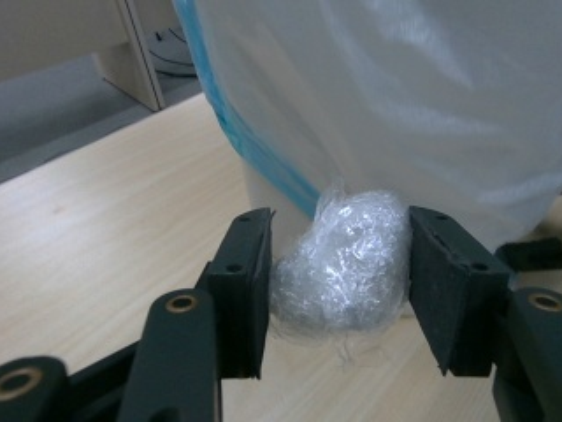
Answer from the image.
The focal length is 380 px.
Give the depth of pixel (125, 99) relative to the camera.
73.3 inches

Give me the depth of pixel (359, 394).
9.4 inches

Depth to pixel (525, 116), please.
5.9 inches

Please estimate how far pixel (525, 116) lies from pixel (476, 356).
4.7 inches

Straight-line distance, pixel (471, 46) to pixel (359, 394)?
8.1 inches

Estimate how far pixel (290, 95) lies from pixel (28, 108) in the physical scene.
81.0 inches

